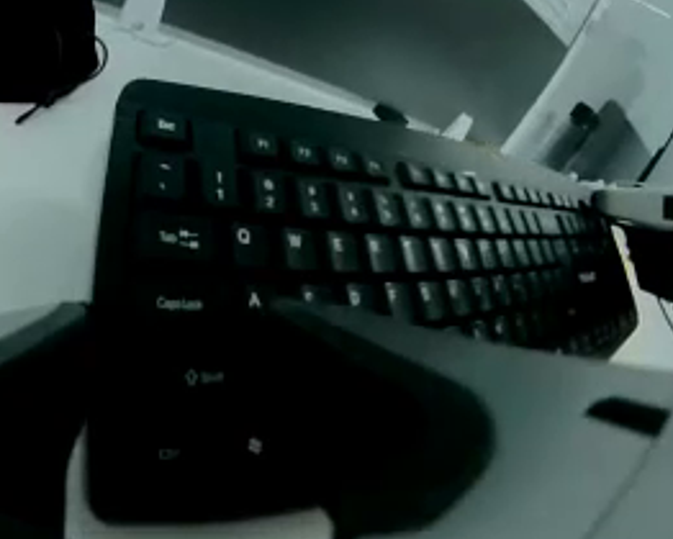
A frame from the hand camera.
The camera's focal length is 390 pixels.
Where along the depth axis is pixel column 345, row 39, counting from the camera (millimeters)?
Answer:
Depth: 416 millimetres.
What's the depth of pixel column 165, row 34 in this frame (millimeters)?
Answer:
Maybe 307 millimetres.
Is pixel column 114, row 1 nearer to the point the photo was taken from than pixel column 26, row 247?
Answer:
No
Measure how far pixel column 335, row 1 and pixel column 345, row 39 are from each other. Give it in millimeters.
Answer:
My estimate is 54 millimetres.
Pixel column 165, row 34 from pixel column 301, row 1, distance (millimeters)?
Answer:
Roughly 154 millimetres.
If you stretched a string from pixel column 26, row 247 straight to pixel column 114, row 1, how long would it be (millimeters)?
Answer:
Just about 282 millimetres.
